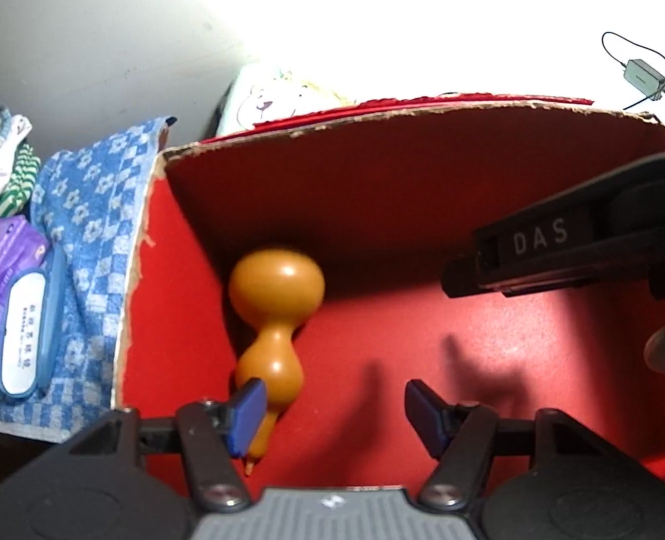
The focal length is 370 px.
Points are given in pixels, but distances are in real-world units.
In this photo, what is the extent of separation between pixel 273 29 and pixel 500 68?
379mm

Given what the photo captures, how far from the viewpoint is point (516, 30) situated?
0.489 metres

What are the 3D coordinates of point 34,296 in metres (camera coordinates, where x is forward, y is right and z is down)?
(0.393, -0.411, 0.028)

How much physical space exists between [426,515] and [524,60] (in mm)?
727

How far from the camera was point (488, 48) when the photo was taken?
0.525 meters

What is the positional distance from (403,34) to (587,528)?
2.107 ft

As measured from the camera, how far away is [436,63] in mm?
544

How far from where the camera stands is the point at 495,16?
1.543 feet

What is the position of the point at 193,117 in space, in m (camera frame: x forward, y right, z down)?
(0.619, -0.256, -0.286)

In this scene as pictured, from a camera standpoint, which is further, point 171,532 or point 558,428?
point 558,428

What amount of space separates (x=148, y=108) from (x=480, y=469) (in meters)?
0.720

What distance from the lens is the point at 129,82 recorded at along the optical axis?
52.8 centimetres

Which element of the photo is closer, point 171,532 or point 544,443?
point 171,532

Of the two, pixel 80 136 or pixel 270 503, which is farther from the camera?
pixel 80 136

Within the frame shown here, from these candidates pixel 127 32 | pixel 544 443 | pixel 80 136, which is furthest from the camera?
pixel 80 136

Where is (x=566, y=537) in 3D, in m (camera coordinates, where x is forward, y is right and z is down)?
(0.039, 0.038, 0.042)

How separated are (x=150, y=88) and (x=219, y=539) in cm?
69.2

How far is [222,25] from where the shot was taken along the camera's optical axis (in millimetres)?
474

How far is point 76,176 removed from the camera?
0.530 meters

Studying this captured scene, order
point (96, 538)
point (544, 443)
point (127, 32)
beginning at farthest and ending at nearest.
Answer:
point (127, 32) > point (544, 443) > point (96, 538)

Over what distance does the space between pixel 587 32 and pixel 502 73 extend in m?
0.224

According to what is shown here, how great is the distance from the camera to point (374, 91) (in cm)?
51.1

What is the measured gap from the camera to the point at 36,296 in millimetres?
394
